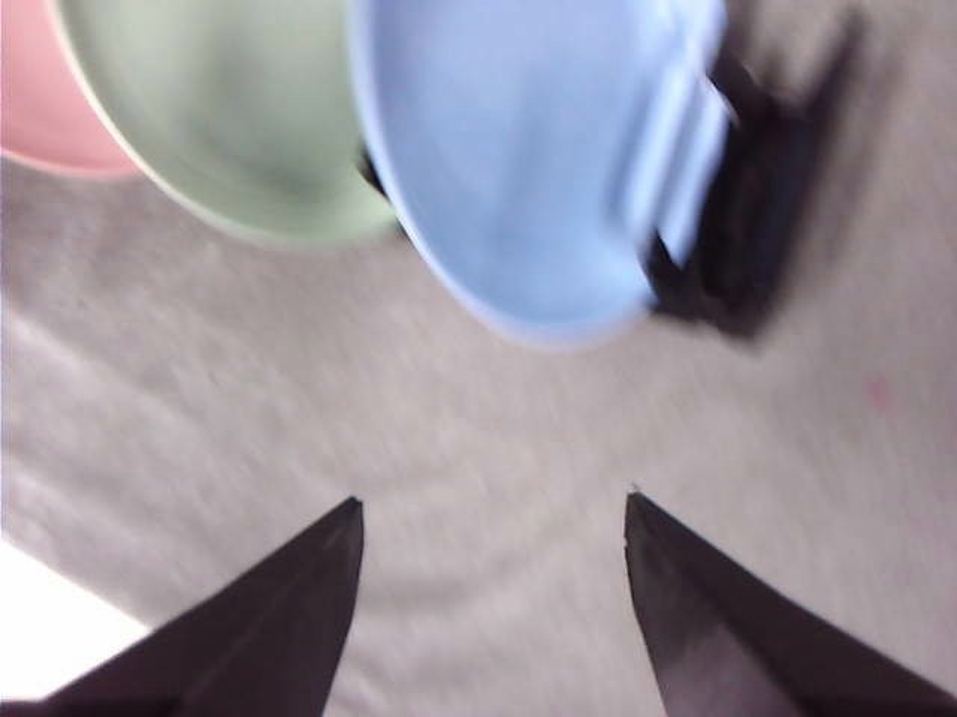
The sideways correction needed to align the end effector with the blue plate @ 546,133 is 0.9 inches right.
Measured from the camera, the green plate @ 225,96 is 12.2 inches away.
Distance from the fingertips to the pink plate @ 54,133: 14.2 inches.
The side of the gripper that the green plate @ 225,96 is on is the left.
